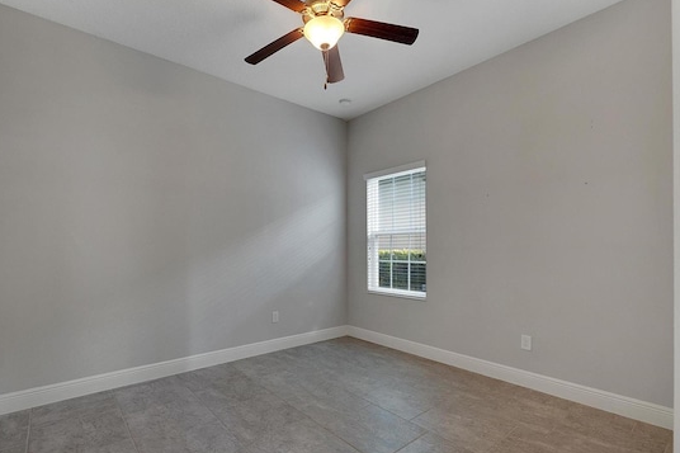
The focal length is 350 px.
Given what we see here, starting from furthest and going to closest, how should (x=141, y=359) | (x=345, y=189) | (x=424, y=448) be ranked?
(x=345, y=189)
(x=141, y=359)
(x=424, y=448)

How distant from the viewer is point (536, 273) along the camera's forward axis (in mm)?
2923

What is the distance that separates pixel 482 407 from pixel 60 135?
12.5ft

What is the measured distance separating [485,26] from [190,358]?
3801 millimetres

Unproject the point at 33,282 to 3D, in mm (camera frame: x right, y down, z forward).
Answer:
(-2276, 417, 2486)

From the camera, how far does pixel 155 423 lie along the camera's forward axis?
2.24 m

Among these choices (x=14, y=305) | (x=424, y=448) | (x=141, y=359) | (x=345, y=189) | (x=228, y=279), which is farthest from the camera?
(x=345, y=189)

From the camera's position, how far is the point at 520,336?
2974mm

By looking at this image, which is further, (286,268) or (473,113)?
(286,268)

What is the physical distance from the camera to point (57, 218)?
262 cm

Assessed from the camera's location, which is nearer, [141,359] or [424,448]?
[424,448]

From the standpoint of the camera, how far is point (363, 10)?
2.59m

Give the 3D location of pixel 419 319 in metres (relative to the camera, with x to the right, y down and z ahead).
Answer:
(0.85, 1.01, 3.75)

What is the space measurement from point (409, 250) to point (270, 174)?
1.80 metres

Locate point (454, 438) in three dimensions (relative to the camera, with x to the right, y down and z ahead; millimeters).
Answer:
(697, 1295, 2094)

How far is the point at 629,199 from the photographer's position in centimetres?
249

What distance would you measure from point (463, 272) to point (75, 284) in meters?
3.36

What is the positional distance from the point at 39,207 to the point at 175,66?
5.59 ft

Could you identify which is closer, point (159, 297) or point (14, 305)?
point (14, 305)

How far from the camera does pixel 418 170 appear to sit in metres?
3.93

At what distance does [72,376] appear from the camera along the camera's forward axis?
2.59 metres

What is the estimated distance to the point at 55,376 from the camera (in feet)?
8.28

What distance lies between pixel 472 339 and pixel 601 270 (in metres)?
1.21
